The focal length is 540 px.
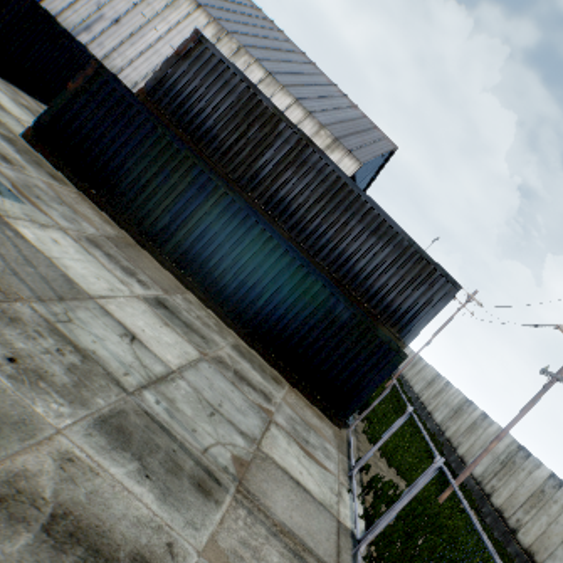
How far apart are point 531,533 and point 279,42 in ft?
154

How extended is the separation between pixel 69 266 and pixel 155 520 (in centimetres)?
604

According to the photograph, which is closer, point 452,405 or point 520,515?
point 520,515

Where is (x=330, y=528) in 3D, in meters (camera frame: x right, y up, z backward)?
(0.86, -4.24, -8.87)

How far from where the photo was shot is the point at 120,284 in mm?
11848

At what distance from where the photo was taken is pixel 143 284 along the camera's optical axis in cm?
1319

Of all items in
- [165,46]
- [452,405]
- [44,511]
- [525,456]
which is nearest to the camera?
[44,511]

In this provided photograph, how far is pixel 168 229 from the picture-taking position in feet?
53.6

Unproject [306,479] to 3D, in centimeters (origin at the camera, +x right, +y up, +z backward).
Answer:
(53, -381, -1005)

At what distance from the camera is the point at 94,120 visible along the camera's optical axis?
654 inches

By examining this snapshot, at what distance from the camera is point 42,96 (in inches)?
1064

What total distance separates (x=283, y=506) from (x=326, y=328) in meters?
7.94

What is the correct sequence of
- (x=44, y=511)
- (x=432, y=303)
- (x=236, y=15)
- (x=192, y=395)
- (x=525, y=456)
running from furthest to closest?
(x=236, y=15) → (x=525, y=456) → (x=432, y=303) → (x=192, y=395) → (x=44, y=511)

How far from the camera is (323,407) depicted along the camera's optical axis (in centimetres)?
1576

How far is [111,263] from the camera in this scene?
12.8 metres

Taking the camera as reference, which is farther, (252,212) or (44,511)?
(252,212)

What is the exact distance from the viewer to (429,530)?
1350 cm

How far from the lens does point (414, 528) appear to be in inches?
469

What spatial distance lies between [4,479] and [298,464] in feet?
21.3

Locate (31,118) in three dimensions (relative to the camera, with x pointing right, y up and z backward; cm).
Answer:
(-827, 542, -2047)

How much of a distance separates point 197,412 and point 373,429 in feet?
42.1

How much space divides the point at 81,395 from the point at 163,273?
9.04 metres

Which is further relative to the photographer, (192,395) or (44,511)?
(192,395)
